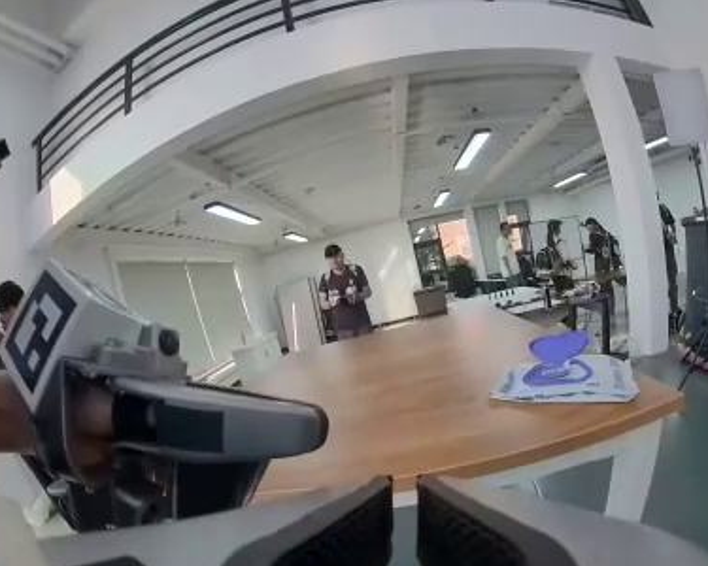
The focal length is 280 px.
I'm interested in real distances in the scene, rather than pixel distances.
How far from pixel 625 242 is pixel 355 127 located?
278.0 centimetres

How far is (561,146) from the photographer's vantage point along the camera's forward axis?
4041 millimetres

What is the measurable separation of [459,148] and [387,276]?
252.7cm

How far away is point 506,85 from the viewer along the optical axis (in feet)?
8.049

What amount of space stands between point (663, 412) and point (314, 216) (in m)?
5.460

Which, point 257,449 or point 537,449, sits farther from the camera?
point 537,449

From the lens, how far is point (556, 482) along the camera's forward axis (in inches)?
34.26

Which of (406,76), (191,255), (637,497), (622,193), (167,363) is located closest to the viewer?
(167,363)

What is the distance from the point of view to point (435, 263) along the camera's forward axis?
5.073 metres

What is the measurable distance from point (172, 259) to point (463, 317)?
517.8cm

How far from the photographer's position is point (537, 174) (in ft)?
15.361

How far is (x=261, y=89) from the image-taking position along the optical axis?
5.995ft

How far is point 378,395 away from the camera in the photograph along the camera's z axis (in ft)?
1.891

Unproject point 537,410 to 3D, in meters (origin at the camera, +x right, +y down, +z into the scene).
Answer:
(0.270, 0.183, 0.339)

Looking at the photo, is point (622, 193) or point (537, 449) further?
point (622, 193)

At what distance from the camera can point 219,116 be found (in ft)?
6.247

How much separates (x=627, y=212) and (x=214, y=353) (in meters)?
6.311

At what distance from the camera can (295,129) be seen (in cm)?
280.2

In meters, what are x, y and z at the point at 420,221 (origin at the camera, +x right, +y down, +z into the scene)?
(1.170, -1.134, 5.115)

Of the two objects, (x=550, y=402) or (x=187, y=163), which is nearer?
(x=550, y=402)

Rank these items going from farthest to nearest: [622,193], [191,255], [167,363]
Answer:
[191,255] > [622,193] > [167,363]

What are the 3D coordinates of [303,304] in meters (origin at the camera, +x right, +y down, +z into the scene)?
(-1.024, 0.419, 5.747)

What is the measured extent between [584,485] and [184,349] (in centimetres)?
556.4
